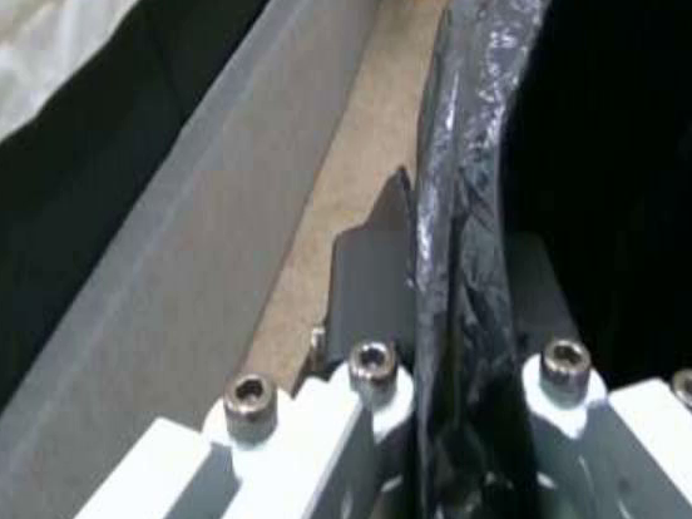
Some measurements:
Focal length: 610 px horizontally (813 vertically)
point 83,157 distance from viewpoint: 19.3 inches
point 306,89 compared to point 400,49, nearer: point 306,89
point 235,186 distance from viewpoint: 25.9 inches
